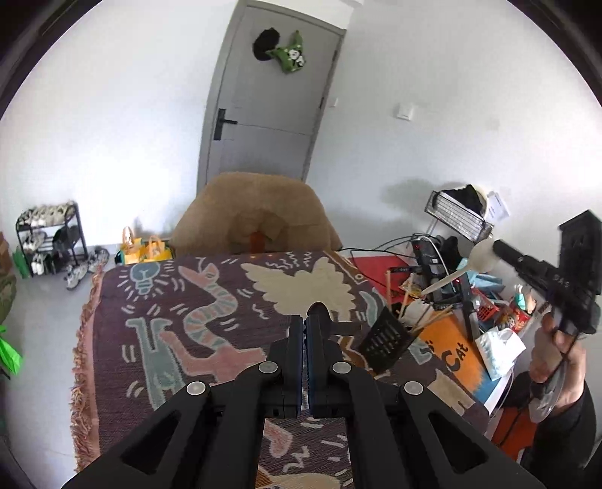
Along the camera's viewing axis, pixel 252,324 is 435 millimetres out.
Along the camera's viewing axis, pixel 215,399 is 66 millimetres out.
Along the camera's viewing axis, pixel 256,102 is 1341 millimetres out.
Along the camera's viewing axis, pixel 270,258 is 635 millimetres out.
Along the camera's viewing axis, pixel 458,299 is 531 millimetres out.
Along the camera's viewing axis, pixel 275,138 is 1584 millimetres out.
